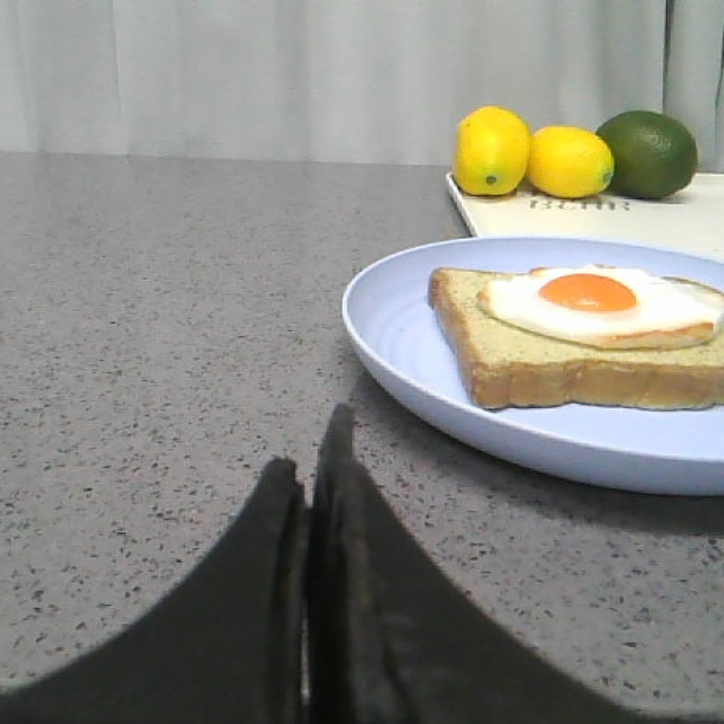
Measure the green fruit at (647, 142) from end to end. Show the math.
Actual span ≈ 7.4 cm
Edges: (640, 110), (660, 199)
Apparent span = √((660 − 640)² + (199 − 110)²) = 91 px
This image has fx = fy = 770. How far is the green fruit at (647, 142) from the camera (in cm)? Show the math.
Depth = focal length × actual span ÷ apparent span = 770 × 7.4 ÷ 91 = 62.6 cm
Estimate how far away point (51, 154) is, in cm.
77.1
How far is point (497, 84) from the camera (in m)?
0.73
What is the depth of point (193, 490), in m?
0.26
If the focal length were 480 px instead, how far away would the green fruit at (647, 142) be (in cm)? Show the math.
Depth = focal length × actual span ÷ apparent span = 480 × 7.4 ÷ 91 = 39.0 cm
